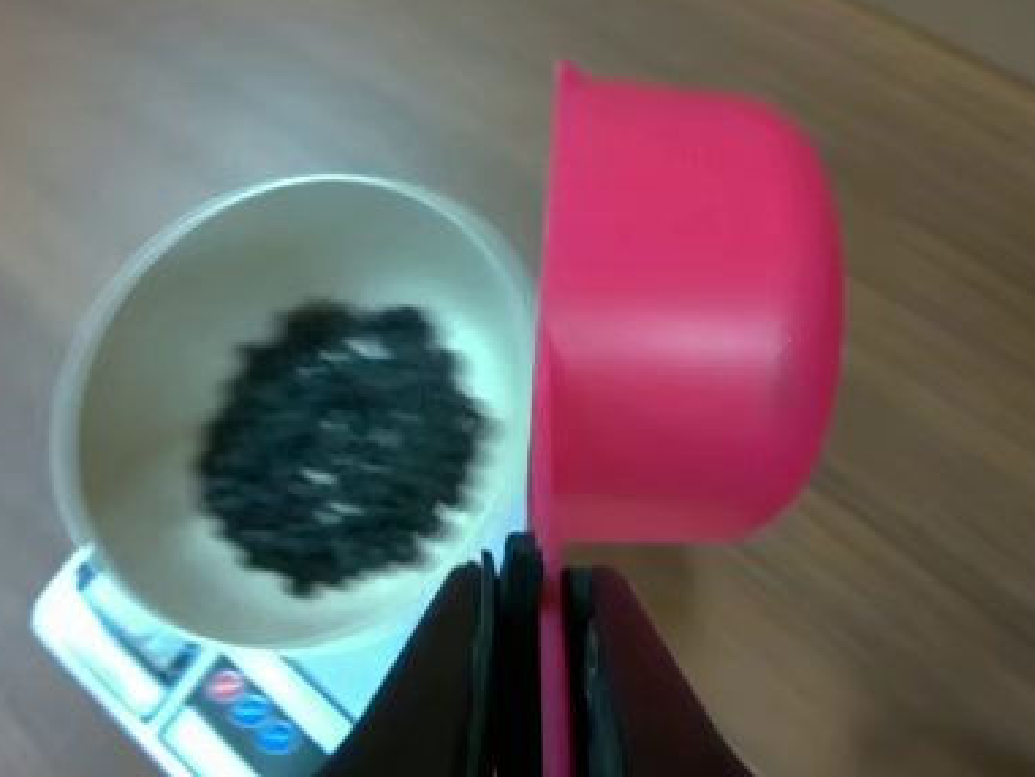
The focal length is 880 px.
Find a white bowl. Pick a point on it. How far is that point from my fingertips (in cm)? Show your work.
Where the fingertips would meet: pixel (537, 610), depth: about 9.5 cm
White bowl: pixel (351, 237), depth: about 35.4 cm
Ahead = object depth - fingertip depth = 35.4 - 9.5 = 25.9 cm
Right of the fingertips: about -7.5 cm
Down from the fingertips: about -5.4 cm
Straight-line distance = sqrt(ahead^2 + right^2 + down^2) = sqrt(25.9^2 + (-7.5)^2 + (-5.4)^2) = 27.5 cm
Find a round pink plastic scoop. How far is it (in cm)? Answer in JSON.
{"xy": [691, 316], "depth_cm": 12.3}
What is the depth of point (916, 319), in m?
0.394
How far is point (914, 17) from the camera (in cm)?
45.2
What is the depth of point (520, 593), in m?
0.087
